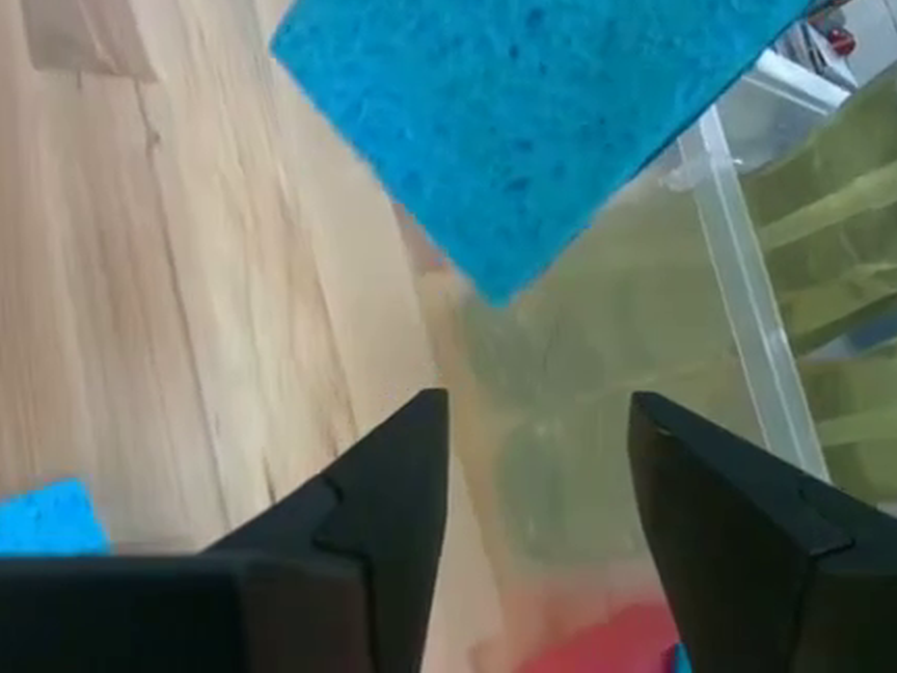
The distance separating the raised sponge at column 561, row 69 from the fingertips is 5.4 cm.
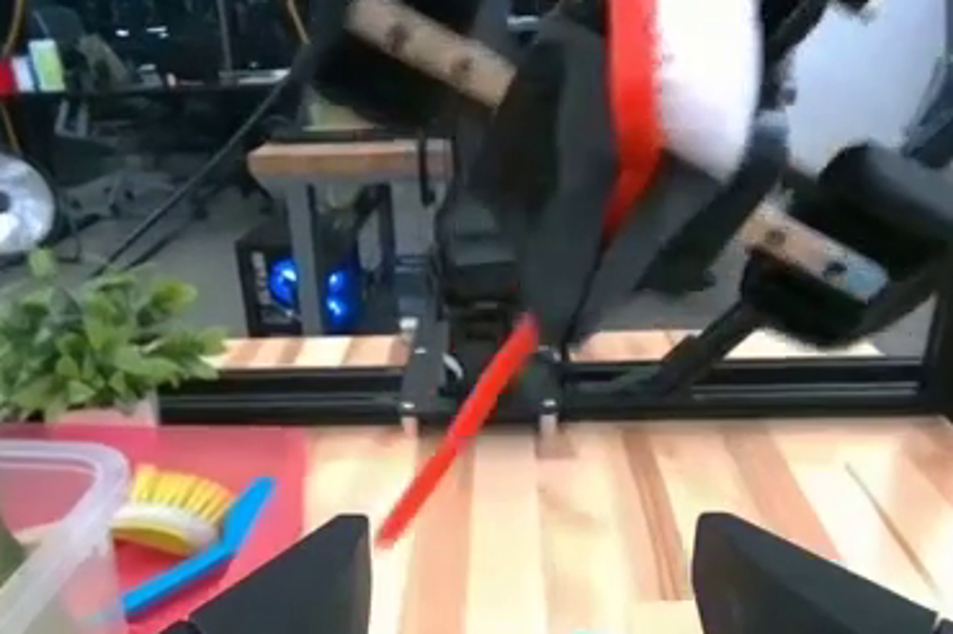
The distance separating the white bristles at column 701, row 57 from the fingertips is 13.3 cm.
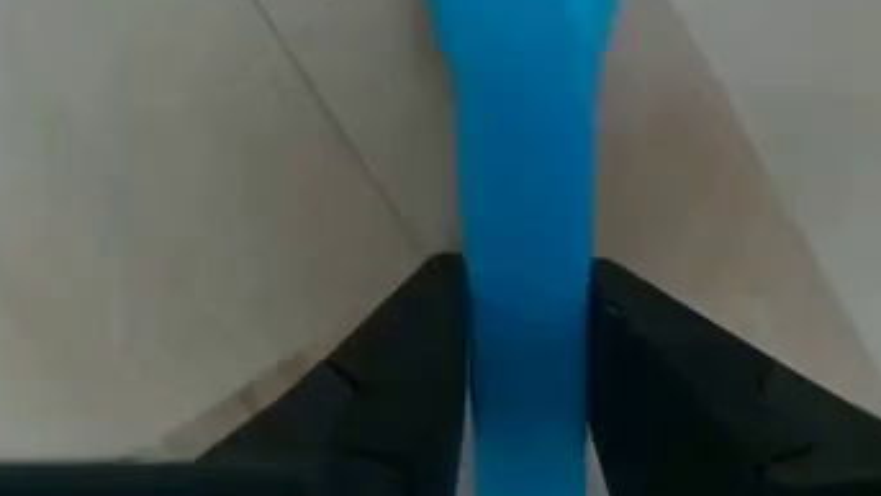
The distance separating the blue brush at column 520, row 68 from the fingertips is 3.4 cm.
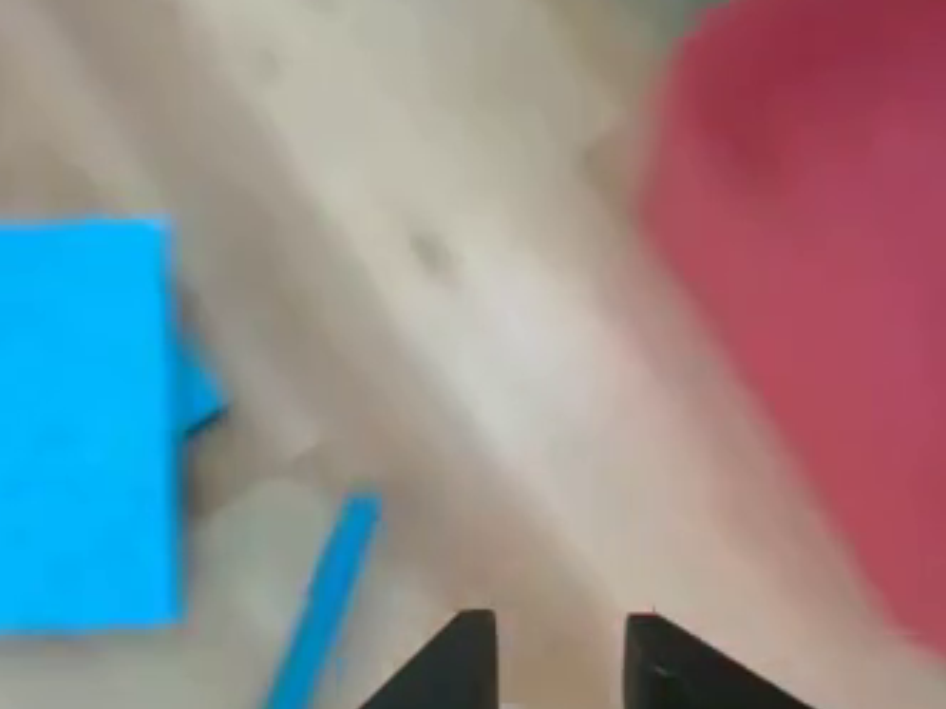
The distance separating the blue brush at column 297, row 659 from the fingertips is 17.3 cm.
